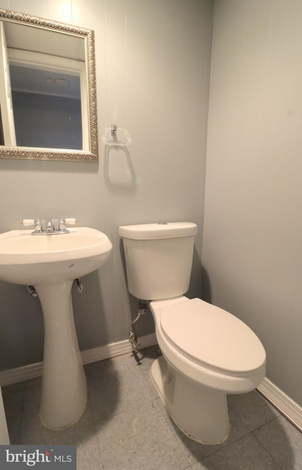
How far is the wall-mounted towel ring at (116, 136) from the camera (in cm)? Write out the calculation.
Edges: (102, 138), (131, 138)
True span ≈ 14.7 cm
Apparent span = 131 − 102 = 29 px
Focal length ≈ 220 px
Depth = focal length × true span ÷ apparent span = 220 × 14.7 ÷ 29 = 111.5 cm
